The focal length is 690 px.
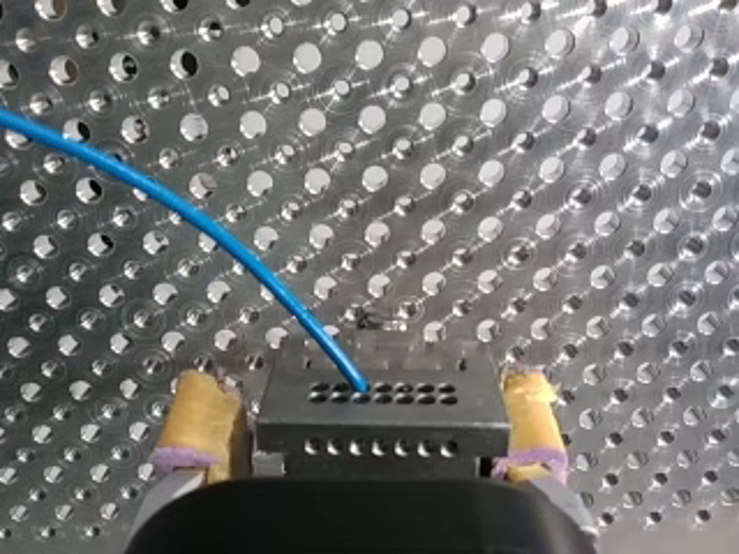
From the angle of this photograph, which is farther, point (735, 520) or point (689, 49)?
point (735, 520)

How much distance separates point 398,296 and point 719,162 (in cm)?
11.9

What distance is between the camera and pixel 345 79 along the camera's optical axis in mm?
232

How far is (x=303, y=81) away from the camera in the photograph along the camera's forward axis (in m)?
0.232

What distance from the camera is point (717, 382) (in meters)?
0.273

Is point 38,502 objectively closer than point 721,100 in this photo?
No

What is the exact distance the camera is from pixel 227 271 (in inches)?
10.11

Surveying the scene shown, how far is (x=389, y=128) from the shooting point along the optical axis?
0.778 ft

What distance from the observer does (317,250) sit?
25.3 centimetres

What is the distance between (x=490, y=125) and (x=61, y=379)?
0.191 metres

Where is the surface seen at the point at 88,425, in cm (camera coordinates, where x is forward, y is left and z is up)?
(28.4, 11.6, -6.1)

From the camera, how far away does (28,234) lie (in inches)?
9.88

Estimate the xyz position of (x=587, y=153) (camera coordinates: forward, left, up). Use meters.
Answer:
(0.241, -0.074, 0.042)

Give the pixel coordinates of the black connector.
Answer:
[382,405]

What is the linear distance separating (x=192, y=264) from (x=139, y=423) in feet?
0.243

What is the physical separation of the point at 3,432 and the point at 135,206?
0.119m

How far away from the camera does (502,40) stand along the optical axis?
0.745 feet

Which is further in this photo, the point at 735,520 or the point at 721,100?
the point at 735,520
